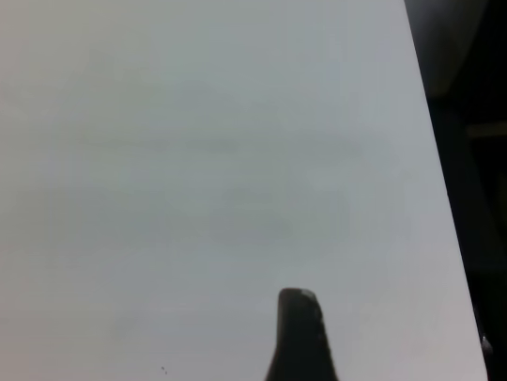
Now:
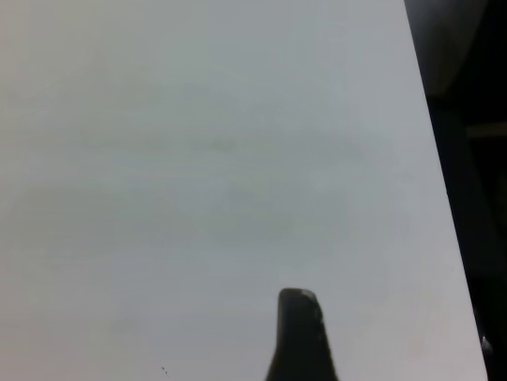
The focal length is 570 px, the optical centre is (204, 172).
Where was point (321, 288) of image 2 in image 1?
[321, 287]
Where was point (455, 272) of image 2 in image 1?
[455, 271]
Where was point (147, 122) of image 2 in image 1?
[147, 122]
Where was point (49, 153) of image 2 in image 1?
[48, 153]
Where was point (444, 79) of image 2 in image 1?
[444, 79]
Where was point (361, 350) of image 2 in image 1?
[361, 349]
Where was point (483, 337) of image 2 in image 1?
[483, 336]
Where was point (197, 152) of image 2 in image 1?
[197, 152]
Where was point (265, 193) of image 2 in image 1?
[264, 192]
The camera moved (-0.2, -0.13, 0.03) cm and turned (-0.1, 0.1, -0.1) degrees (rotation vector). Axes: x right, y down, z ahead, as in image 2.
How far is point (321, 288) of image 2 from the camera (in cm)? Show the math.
In image 1: (321, 287)
Lens distortion: small
Corrected for the turn = (321, 287) rotated by (0.1, -0.1, 0.1) degrees = (320, 286)
Shift in y = 286 - 288 = -2 px, too small to triangulate
Depth by eye ≈ 48.5 cm
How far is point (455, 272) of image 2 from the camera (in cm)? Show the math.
In image 1: (455, 271)
Lens distortion: small
Corrected for the turn = (455, 271) rotated by (0.1, -0.1, 0.1) degrees = (454, 270)
Shift in y = 270 - 272 = -2 px, too small to triangulate
Depth by eye ≈ 49.6 cm
